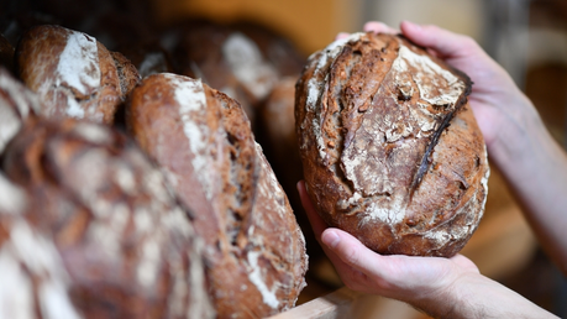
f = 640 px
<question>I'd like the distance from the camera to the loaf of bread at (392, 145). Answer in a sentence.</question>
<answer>From the viewpoint of this photo, the loaf of bread at (392, 145) is 60.5 cm away.</answer>
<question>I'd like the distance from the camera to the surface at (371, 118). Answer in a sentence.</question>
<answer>From the viewpoint of this photo, the surface at (371, 118) is 60.9 cm away.</answer>
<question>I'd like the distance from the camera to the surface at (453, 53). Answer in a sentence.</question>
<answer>From the viewpoint of this photo, the surface at (453, 53) is 74.5 cm away.</answer>
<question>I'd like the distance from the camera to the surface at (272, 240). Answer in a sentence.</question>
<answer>From the viewpoint of this photo, the surface at (272, 240) is 53.3 cm away.</answer>
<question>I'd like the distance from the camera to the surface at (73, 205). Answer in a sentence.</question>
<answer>From the viewpoint of this photo, the surface at (73, 205) is 43.3 cm away.</answer>
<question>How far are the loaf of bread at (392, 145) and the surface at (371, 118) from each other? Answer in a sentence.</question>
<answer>The direct distance between the loaf of bread at (392, 145) and the surface at (371, 118) works out to 3.3 cm.</answer>
